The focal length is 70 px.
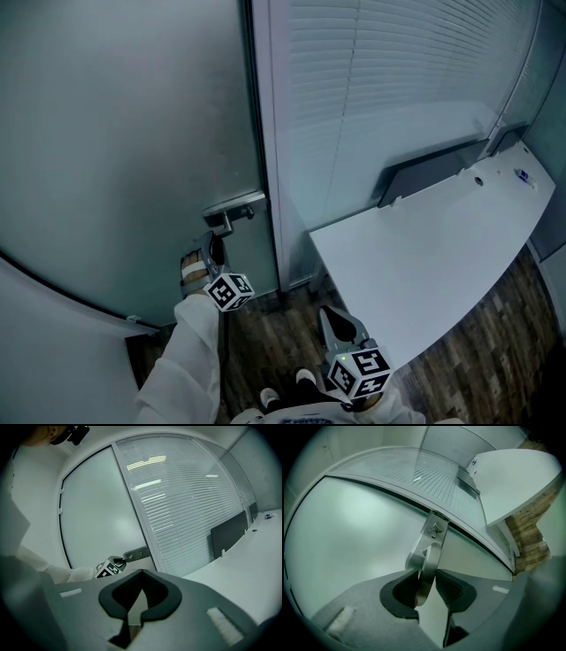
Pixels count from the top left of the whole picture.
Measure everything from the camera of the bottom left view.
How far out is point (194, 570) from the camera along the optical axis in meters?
0.40

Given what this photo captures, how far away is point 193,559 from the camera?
40.0cm

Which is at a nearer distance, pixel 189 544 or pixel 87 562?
pixel 189 544

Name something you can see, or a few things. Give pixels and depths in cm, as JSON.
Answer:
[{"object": "door handle", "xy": [137, 554], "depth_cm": 41.0}]

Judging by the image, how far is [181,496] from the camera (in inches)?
14.65

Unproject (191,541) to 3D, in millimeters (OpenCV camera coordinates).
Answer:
(338, 22, 392)

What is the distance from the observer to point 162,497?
0.39 metres

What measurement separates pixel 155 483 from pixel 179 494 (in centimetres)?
17.5

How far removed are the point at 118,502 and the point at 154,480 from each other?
0.30m

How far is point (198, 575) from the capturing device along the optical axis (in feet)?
1.05

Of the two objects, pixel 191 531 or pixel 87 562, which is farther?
pixel 87 562

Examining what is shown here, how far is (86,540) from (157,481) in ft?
2.31

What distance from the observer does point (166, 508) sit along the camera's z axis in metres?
0.39

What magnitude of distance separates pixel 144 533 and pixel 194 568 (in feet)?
1.46

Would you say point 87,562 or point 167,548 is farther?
point 87,562

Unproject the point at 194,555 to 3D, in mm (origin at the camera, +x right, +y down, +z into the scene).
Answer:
(375, 118, 396)

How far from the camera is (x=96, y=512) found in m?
0.45

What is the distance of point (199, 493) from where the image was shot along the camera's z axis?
35.2 cm
